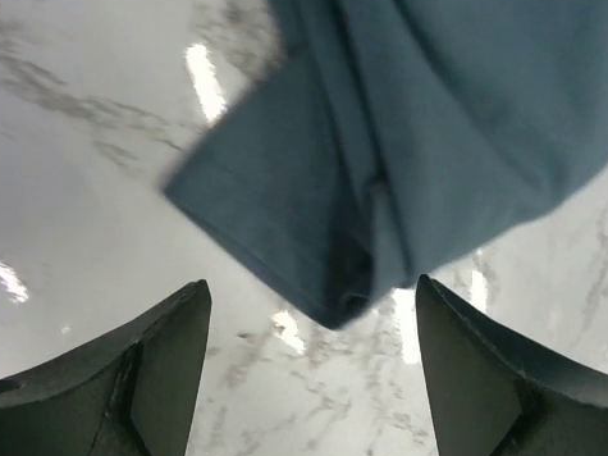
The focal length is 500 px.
Input: In this picture, how far from the camera is pixel (152, 338)?
Output: About 10.0 cm.
Input: Where along the depth axis is pixel (213, 249), counting from the camera?
Output: About 20.4 cm.
Input: Need depth of pixel (257, 58) from the camera.
Output: I'd estimate 18.3 cm.
Input: Tell me if pixel (314, 358) is nearer to the camera than 20 cm. Return a boolean.
Output: false
Input: does pixel (460, 419) exceed 6.6 cm in distance from the camera
Return a boolean.
Output: true
Input: From pixel (460, 419), how far is pixel (291, 241)?
Output: Around 12.5 cm.
Input: Looking at this photo, what's the depth of pixel (123, 35)?
Output: Maybe 15.7 cm.
